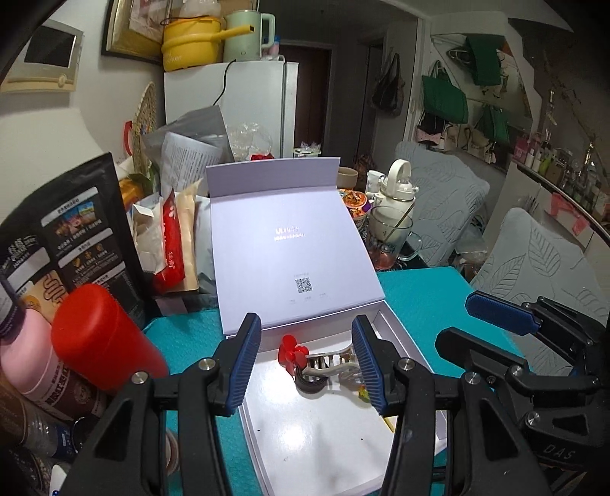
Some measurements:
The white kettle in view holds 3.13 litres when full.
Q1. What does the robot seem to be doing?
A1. Moving small items into or out of a box

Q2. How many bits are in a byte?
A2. Eight

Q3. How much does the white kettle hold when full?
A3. 3.13 litres

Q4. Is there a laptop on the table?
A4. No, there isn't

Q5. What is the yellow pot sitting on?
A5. The white fridge

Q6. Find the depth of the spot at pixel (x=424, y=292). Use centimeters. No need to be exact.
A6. approximately 40cm

